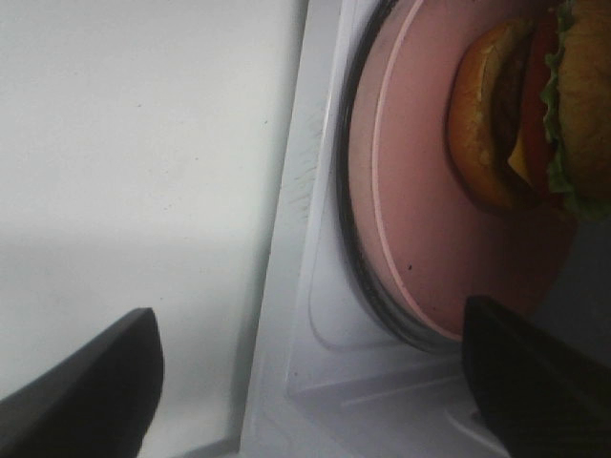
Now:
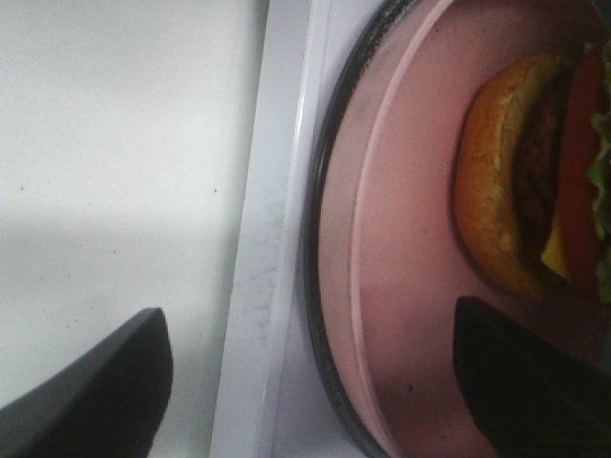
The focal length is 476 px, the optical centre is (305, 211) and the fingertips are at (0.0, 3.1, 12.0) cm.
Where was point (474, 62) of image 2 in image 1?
[467, 24]
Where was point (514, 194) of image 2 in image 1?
[491, 119]
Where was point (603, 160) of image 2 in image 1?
[551, 85]
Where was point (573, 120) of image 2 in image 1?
[533, 61]
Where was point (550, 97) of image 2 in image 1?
[520, 48]
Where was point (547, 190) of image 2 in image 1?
[514, 114]
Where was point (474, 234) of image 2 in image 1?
[461, 151]
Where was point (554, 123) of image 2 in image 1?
[521, 64]
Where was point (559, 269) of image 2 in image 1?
[522, 172]
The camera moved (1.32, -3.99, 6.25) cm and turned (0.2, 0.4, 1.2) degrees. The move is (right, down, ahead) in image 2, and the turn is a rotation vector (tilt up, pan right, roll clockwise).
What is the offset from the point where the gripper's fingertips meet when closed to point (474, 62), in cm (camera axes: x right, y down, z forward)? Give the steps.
In image 1: (467, 24)
Lens distortion: small
With the camera's turn undone = (467, 24) rotated by (-0.2, -0.4, -1.2) degrees = (459, 23)
Shift in y = 23 - 62 = -39 px
Pixels from centre = 23 - 211 = -188 px
Depth = (focal length * move down - pixels from centre * move ahead) / shift = (476 * (-3.99) - (-188) * 6.25) / (-39) = (-1899.24 - (-1175)) / (-39) = -724.24 / (-39) = 18.6 cm
Right of the camera = (x - centre x) * depth / focal length = (474 - 305) * 18.6 / 476 = 6.6 cm
Down from the camera = (y - centre y) * depth / focal length = (62 - 211) * 18.6 / 476 = -5.8 cm
From the fingertips = (right, down, depth) - fingertips = (6.6, -5.8, 18.6) - (0.0, 3.1, 12.0) = (6.6, -8.9, 6.6) cm
If I closed now, would that point be between the fingertips? no
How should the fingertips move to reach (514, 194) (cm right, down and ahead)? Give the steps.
In image 1: (491, 119)
Lens distortion: small
With the camera's turn undone = (491, 119) rotated by (-0.2, -0.4, -1.2) degrees = (485, 117)
Shift in y = 117 - 194 = -77 px
Pixels from centre = 117 - 211 = -94 px
Depth = (focal length * move down - pixels from centre * move ahead) / shift = (476 * (-3.99) - (-94) * 6.25) / (-77) = (-1899.24 - (-587.5)) / (-77) = -1311.74 / (-77) = 17.0 cm
Right of the camera = (x - centre x) * depth / focal length = (514 - 305) * 17.0 / 476 = 7.5 cm
Down from the camera = (y - centre y) * depth / focal length = (194 - 211) * 17.0 / 476 = -0.6 cm
From the fingertips = (right, down, depth) - fingertips = (7.5, -0.6, 17.0) - (0.0, 3.1, 12.0) = (7.5, -3.7, 5.0) cm
If I closed now, would that point be between the fingertips? no
